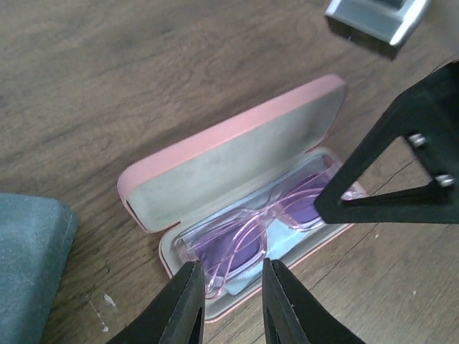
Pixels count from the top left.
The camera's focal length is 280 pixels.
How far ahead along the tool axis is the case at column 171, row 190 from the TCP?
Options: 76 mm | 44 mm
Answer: 76 mm
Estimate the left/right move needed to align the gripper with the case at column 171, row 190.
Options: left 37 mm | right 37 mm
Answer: left 37 mm
